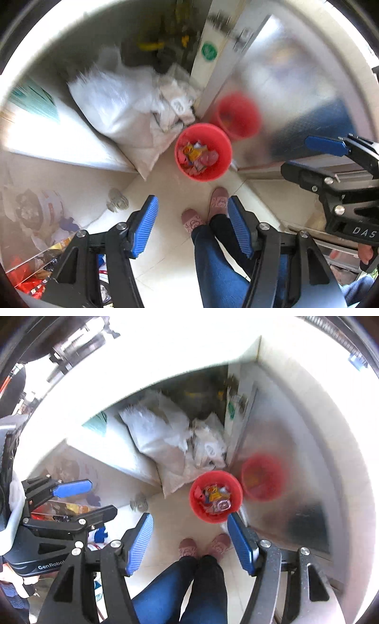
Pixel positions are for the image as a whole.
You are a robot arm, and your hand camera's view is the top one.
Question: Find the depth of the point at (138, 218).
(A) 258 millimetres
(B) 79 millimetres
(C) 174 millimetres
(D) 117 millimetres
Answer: (B) 79 millimetres

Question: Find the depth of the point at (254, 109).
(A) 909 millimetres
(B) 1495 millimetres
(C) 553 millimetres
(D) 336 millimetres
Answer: (D) 336 millimetres

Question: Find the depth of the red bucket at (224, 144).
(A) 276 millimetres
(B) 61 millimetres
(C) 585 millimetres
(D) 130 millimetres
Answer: (C) 585 millimetres

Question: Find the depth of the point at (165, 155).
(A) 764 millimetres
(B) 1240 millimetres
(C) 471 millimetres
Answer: (A) 764 millimetres

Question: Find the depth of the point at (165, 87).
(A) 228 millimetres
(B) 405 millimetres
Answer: (B) 405 millimetres

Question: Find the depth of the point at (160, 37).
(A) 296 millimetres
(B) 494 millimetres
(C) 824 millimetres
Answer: (A) 296 millimetres

